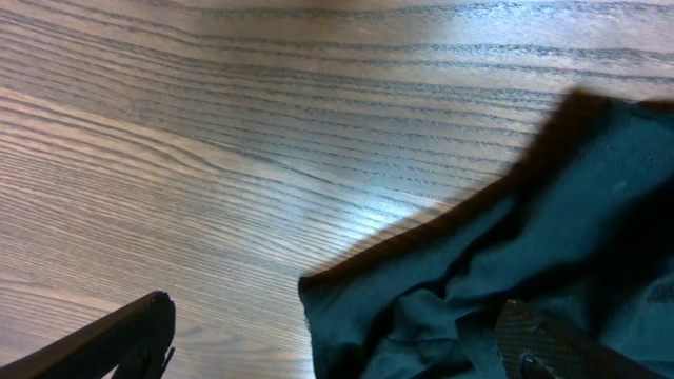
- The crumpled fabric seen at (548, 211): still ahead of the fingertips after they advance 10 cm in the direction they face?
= no
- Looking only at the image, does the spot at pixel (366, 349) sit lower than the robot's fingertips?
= yes
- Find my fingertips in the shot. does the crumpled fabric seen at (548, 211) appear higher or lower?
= higher
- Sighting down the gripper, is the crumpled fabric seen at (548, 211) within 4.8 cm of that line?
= no
